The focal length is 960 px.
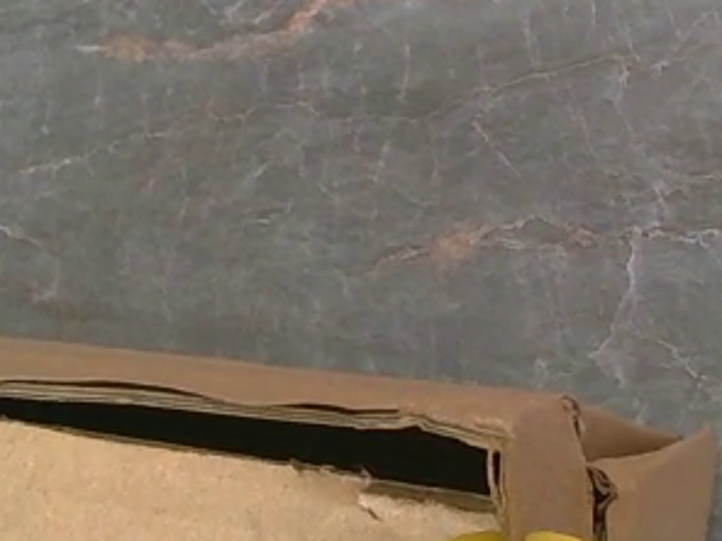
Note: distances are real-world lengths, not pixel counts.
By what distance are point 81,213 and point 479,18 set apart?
168 millimetres

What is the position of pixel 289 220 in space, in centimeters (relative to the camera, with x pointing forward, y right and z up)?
(34.9, -2.4, 1.8)

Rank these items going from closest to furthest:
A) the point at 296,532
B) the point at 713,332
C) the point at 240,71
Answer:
the point at 296,532, the point at 713,332, the point at 240,71

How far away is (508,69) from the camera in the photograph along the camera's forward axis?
0.331 meters

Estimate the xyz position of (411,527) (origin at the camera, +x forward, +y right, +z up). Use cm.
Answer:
(11.9, 0.6, -3.1)

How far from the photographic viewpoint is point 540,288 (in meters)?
0.307

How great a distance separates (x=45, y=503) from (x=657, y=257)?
8.08 inches

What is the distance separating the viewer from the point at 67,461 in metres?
0.147

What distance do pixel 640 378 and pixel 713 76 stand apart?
10.4cm

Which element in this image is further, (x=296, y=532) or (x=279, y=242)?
(x=279, y=242)

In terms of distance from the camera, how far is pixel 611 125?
0.311 metres

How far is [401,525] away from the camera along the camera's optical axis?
120 millimetres

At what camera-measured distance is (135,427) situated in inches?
5.76

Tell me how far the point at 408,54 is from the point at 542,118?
0.192 ft

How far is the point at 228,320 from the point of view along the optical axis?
0.348m

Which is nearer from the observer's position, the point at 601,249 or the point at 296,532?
the point at 296,532

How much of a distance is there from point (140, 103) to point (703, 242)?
0.224m

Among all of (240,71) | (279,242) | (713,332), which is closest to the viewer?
(713,332)

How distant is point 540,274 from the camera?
1.011 ft

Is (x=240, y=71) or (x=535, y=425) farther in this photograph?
(x=240, y=71)

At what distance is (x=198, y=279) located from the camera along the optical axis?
0.357 meters

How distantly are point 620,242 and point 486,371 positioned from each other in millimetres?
60

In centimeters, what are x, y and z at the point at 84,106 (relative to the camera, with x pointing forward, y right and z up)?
(39.8, -10.8, 6.6)
